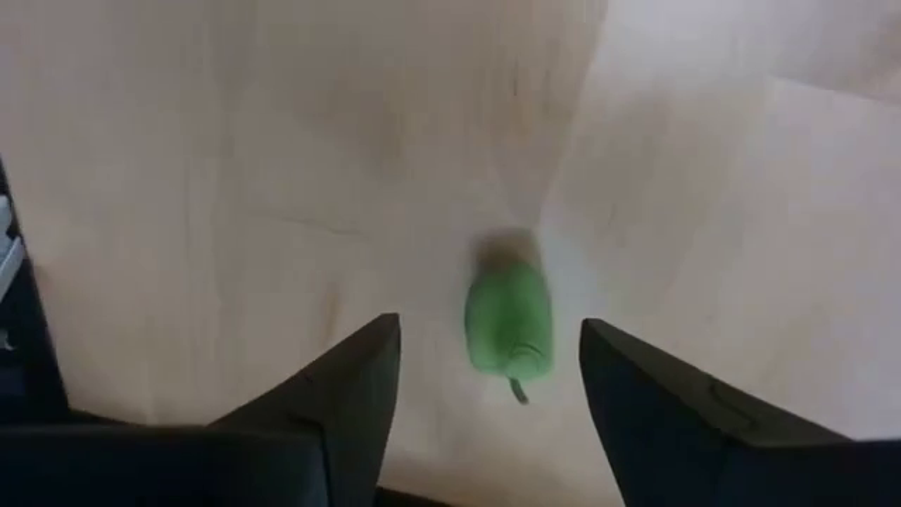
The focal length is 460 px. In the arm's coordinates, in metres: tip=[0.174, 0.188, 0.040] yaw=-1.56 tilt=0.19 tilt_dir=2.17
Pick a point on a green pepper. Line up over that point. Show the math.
Green pepper: pixel (508, 323)
Going straight down, the gripper lands at: (506, 261)
Offset right in the image ≈ 0.003 m
Offset up in the image ≈ -0.011 m
Image right, in the arm's axes = (cos(yaw), sin(yaw)) = (cos(-1.56), sin(-1.56)) = (0.011, -1.000)
Image up, in the arm's axes = (-sin(yaw), cos(yaw)) = (1.000, 0.011)
Move = offset right × image right + offset up × image up = 0.003 × (0.011, -1.000) + (-0.011) × (1.000, 0.011) = (-0.011, -0.003) m
Target = tip + move = (0.174, 0.188) + (-0.011, -0.003) = (0.163, 0.185) m
Distance to move = √((-0.011)² + (-0.003)²) = 0.011 m
Lined up already (within 0.02 m)? 0.011 < 0.02, so yes
